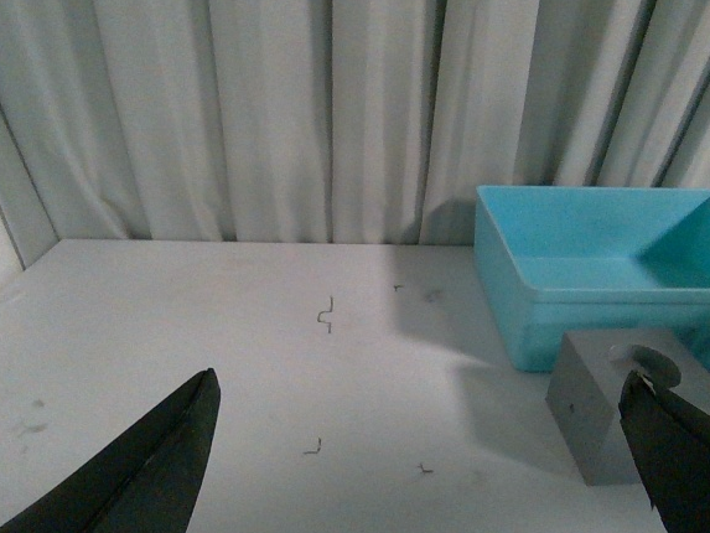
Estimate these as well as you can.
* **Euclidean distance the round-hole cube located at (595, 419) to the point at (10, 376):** 52 cm
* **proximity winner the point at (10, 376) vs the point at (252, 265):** The point at (10, 376)
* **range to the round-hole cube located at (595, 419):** 35 cm
